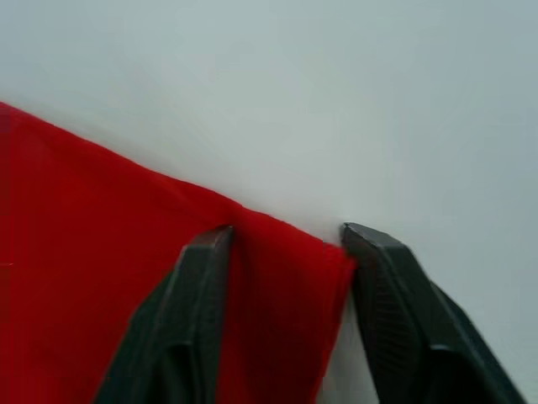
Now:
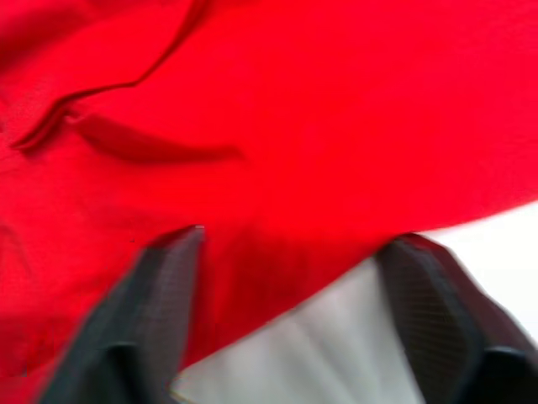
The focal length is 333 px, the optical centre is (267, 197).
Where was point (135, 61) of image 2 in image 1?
out of view
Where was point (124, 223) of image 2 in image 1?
out of view
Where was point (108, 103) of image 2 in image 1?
out of view
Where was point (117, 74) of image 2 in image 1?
out of view
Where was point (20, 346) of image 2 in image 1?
out of view
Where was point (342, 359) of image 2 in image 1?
out of view
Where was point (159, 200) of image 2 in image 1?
out of view
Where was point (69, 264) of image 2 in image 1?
out of view
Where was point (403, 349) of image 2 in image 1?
on the gripper
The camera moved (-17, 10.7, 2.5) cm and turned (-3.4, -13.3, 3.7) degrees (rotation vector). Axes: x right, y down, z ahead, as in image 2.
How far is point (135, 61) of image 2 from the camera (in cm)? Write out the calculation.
Match in image 1: out of view, so can't triangulate
Estimated depth ~ 12.7 cm
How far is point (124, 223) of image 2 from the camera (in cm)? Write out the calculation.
Match in image 1: out of view, so can't triangulate
Estimated depth ~ 11.8 cm
